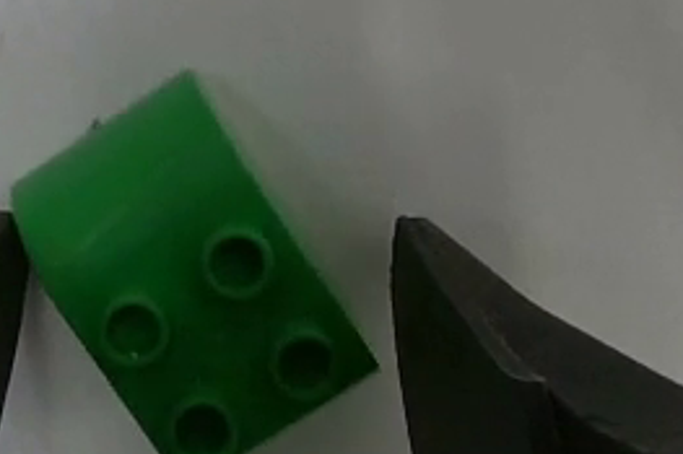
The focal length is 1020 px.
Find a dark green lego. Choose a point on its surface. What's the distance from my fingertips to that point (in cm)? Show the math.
Where the fingertips would meet: at (203, 237), depth ≈ 14.9 cm
Dark green lego: at (164, 258), depth ≈ 12.8 cm
Ahead = object depth - fingertip depth = 12.8 - 14.9 = -2.1 cm
Right of the fingertips ≈ -0.4 cm
Down from the fingertips ≈ 0.0 cm
Total distance = √(ahead² + right² + down²) = √((-2.1)² + (-0.4)² + 0.0²) = 2.1 cm
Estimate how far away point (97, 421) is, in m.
0.15
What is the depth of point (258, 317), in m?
0.13
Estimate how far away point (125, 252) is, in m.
0.13
